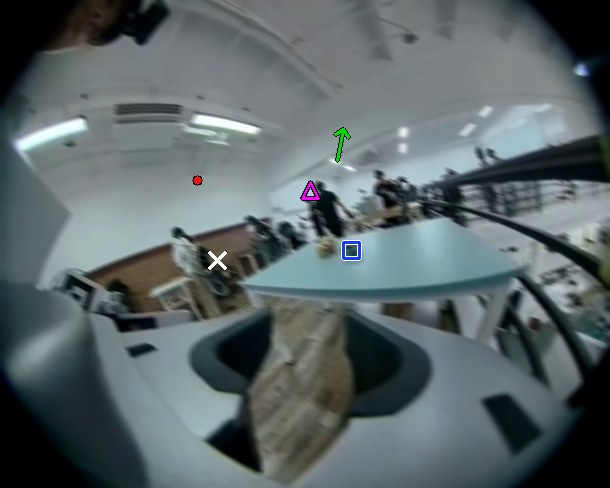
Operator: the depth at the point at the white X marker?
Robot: About 2.91 meters.
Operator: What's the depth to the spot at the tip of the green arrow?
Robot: About 2.40 meters.
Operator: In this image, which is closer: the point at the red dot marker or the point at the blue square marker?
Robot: The point at the blue square marker.
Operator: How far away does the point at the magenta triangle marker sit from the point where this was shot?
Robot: About 5.90 meters.
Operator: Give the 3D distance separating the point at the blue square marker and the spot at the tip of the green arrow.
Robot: About 2.91 meters.
